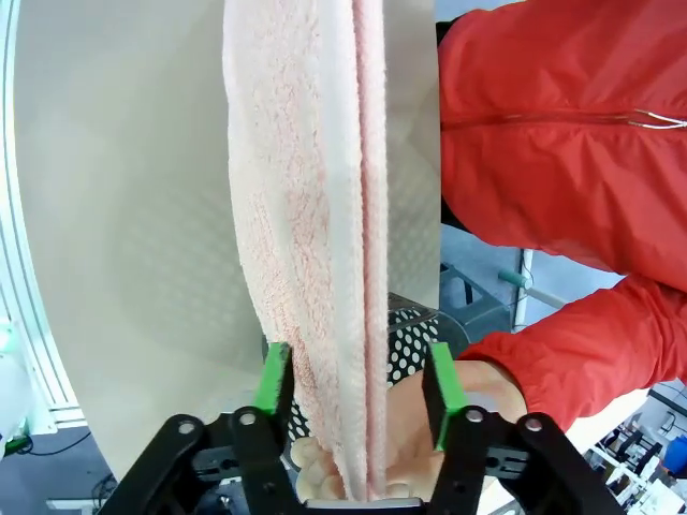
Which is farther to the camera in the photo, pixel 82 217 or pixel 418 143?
pixel 418 143

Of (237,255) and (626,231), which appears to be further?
(237,255)

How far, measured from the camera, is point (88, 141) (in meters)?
0.39

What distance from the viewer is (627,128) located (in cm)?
29.9

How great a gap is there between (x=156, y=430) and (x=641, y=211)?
697 millimetres

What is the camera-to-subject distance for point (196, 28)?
0.40 meters

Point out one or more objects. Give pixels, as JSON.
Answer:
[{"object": "towel", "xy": [306, 193]}]

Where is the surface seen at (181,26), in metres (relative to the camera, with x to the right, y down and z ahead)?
(-0.201, -0.295, 0.387)

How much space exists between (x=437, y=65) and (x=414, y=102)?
0.245ft

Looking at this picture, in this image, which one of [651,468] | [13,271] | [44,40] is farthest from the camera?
[651,468]

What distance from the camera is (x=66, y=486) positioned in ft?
4.57

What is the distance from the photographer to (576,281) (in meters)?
2.21

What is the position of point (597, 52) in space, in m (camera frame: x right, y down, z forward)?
(0.266, -0.224, 0.301)

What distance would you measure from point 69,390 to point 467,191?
0.79m

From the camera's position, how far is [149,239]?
446 mm

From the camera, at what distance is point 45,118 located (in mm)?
353

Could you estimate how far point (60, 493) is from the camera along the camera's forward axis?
1.38 meters

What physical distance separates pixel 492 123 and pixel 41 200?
59.0 cm
